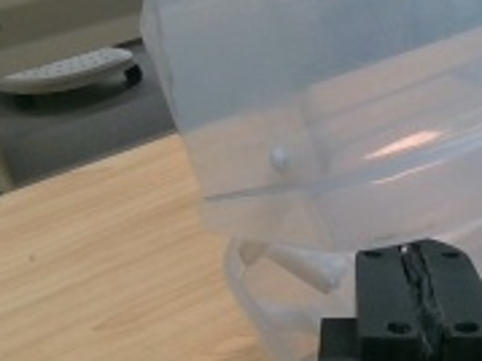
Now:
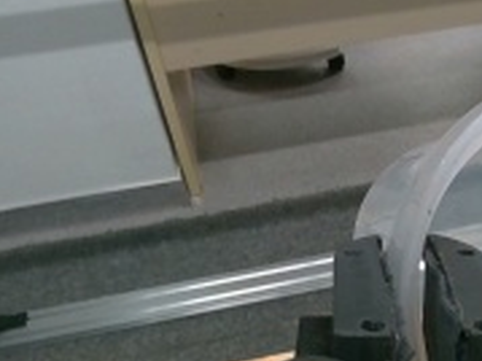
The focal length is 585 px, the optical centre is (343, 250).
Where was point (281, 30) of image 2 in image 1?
[64, 35]
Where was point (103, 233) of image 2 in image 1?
out of view
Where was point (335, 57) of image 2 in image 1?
[130, 68]
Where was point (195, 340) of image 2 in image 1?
hidden
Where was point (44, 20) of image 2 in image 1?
out of view
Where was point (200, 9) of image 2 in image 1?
out of view
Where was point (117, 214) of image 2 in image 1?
out of view
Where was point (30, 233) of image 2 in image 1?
out of view
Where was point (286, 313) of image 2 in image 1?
hidden
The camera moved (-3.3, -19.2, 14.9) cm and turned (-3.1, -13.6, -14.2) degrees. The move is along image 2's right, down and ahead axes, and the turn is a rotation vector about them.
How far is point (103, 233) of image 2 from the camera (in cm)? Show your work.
Match in image 1: out of view, so can't triangulate
Estimated depth ≈ 133.4 cm
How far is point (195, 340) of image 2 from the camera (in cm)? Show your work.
Match in image 1: hidden, so can't triangulate
Estimated depth ≈ 111.1 cm
